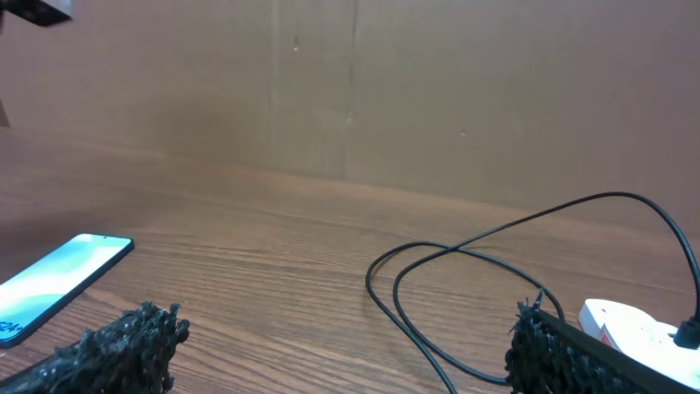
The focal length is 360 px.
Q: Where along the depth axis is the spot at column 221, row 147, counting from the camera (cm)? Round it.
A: Somewhere near 70 cm.
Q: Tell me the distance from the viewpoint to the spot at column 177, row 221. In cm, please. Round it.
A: Roughly 49 cm.
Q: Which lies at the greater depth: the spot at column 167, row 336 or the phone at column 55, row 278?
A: My answer is the phone at column 55, row 278.
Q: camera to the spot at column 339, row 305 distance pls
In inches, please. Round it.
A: 14 in or so.
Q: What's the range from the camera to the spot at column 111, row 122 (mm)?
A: It's 744 mm away.
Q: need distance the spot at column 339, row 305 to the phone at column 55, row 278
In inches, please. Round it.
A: That's roughly 12 in.
